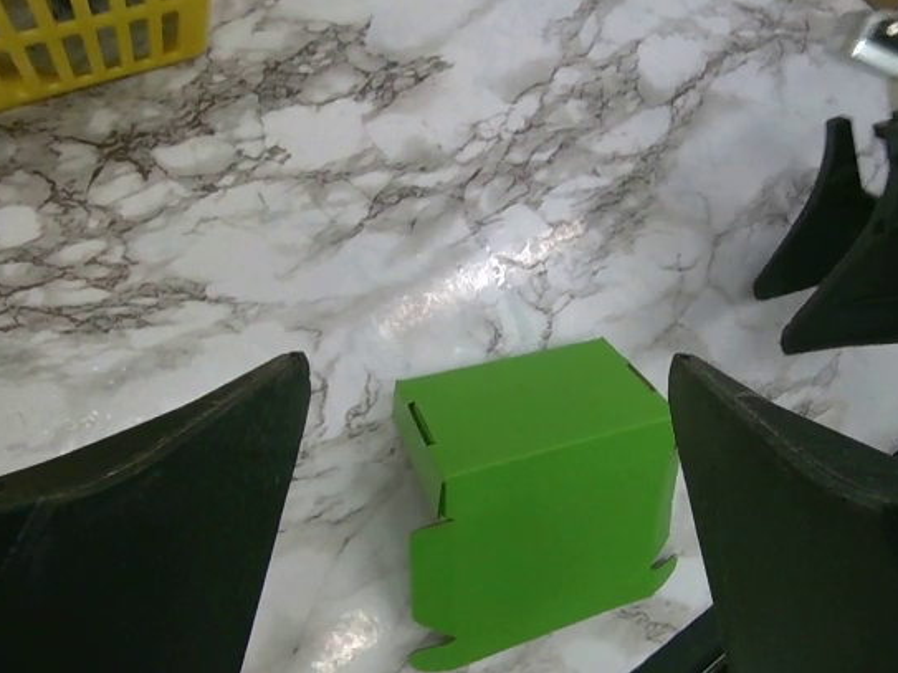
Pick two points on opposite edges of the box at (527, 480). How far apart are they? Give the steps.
Actual size ≈ 14.4 cm
Edge pixels: (502, 361), (558, 627)
Size in the image = √((558 - 502)² + (627 - 361)²) = 272 px
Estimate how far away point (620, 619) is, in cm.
37.1
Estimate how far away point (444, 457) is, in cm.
28.8
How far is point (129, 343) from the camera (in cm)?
31.9
